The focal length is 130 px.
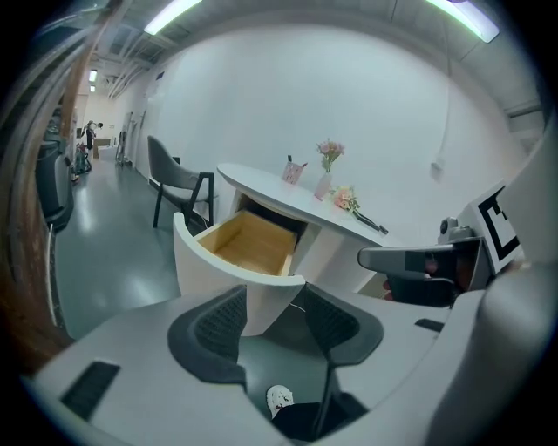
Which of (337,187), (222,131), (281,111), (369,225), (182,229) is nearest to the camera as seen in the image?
(182,229)

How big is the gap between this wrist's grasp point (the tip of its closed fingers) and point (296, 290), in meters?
0.09

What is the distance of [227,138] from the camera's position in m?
0.98

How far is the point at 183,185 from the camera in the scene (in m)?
0.71

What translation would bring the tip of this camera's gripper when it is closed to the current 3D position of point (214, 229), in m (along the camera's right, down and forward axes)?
(-0.178, -0.031, 0.221)

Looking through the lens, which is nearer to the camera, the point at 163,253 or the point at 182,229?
the point at 182,229

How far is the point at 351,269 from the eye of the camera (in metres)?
0.90

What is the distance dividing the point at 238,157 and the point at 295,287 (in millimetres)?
1079

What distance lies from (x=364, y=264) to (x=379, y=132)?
945 millimetres

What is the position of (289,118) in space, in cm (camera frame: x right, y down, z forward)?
(7.6, -72.1, 78.3)

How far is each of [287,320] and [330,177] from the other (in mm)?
978

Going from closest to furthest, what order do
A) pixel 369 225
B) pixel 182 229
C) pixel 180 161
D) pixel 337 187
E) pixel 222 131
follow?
pixel 182 229, pixel 369 225, pixel 337 187, pixel 222 131, pixel 180 161

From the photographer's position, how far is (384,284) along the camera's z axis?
0.454 feet

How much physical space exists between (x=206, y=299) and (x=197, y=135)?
158.3 centimetres

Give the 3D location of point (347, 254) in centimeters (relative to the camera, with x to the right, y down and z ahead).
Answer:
(50.2, 24.4, 87.8)

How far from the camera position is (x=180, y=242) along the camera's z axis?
17.3cm

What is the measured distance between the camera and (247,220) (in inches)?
19.84

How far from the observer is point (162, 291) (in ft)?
2.01

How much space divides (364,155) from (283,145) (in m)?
0.54

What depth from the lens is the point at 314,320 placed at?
91mm

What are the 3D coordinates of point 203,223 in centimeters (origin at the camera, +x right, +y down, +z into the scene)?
(-80.7, 2.5, 132.4)

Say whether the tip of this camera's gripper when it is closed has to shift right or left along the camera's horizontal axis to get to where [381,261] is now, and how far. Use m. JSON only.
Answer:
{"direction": "right", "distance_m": 0.106}

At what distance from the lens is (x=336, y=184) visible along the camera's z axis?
0.80 m

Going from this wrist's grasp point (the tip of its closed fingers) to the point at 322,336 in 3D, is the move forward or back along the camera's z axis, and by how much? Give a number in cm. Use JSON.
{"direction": "back", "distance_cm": 3.2}

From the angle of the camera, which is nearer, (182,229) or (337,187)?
(182,229)

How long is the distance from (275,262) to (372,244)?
318 mm

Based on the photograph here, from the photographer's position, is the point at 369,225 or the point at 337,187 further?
the point at 337,187
